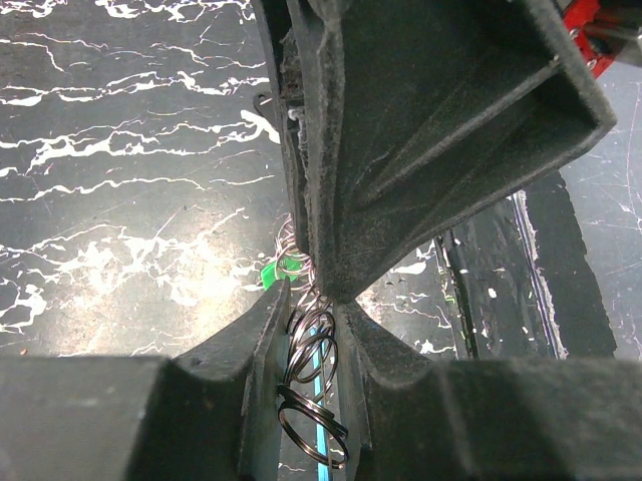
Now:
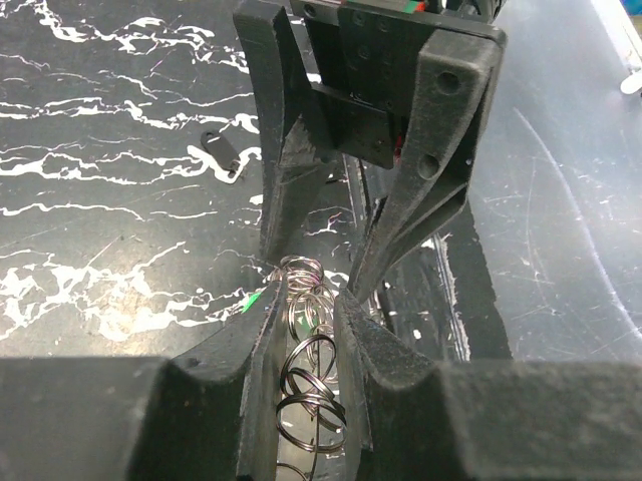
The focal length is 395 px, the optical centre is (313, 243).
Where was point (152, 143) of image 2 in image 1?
[207, 112]
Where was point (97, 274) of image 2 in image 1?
[165, 243]
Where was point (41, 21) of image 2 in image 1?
[96, 2]
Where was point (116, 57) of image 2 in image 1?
[167, 28]
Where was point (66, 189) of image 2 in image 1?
[132, 165]
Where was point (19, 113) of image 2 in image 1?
[85, 96]
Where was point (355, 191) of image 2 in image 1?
hidden
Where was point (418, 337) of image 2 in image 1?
[494, 296]
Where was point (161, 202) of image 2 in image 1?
[218, 170]
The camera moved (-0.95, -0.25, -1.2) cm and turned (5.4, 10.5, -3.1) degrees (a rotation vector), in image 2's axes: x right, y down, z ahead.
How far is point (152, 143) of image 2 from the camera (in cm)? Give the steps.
Same point in image 1: (207, 112)
Lens distortion: small
Without the rotation = (207, 112) rotated by (-5.4, -10.5, 3.1) degrees = (135, 137)
Parallax in x = 135 − 152 = -17 px
Pixels from centre = 135 − 313 = -178 px
Depth = (focal length × move right − pixels from centre × move ahead) ÷ parallax = (395 × (-0.95) − (-178) × (-1.2)) ÷ (-17) = (-375.25 − 213.6) ÷ (-17) = -588.85 ÷ (-17) = 34.6 cm
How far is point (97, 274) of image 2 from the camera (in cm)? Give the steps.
Same point in image 1: (165, 243)
Lens distortion: small
Without the rotation = (165, 243) rotated by (-5.4, -10.5, 3.1) degrees = (74, 271)
Parallax in x = 74 − 97 = -23 px
Pixels from centre = 74 − 313 = -239 px
Depth = (focal length × move right − pixels from centre × move ahead) ÷ parallax = (395 × (-0.95) − (-239) × (-1.2)) ÷ (-23) = (-375.25 − 286.8) ÷ (-23) = -662.05 ÷ (-23) = 28.8 cm
